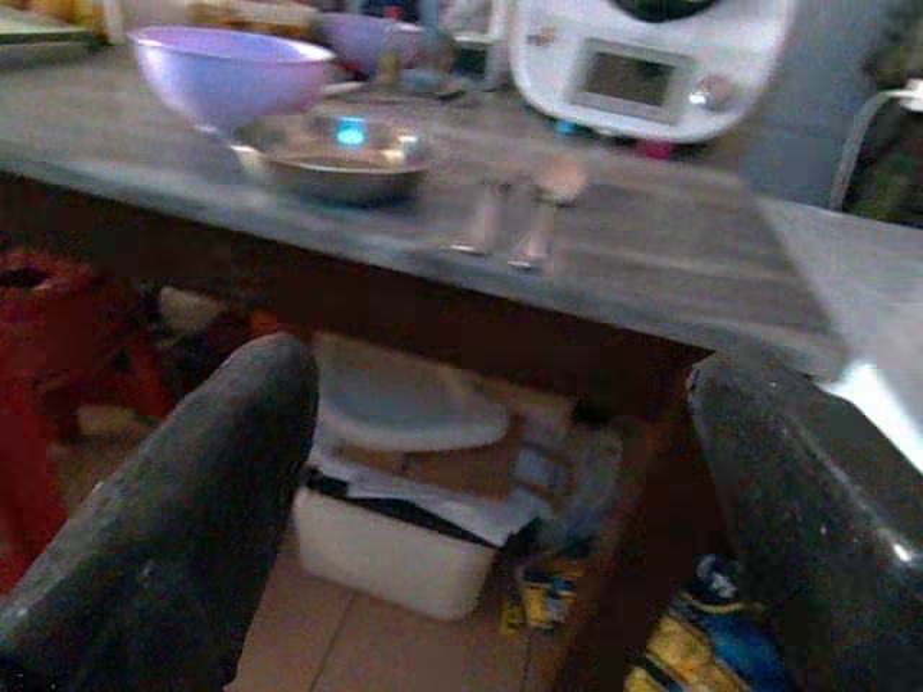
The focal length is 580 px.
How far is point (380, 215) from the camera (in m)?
0.375
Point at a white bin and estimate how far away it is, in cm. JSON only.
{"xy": [430, 573], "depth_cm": 82.1}
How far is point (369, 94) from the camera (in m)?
0.747
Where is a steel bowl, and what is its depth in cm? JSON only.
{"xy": [354, 154], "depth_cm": 44.5}
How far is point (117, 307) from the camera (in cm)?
84.0
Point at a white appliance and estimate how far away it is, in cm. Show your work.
Location: (613, 72)
Endpoints: (514, 71), (773, 71)
Span in the image = 773 - 514 = 259 px
Actual span ≈ 28.6 cm
Distance = focal length · actual span / span in the image = 580 · 28.6 / 259 = 64.0 cm
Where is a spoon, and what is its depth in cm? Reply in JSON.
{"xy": [563, 179], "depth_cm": 48.8}
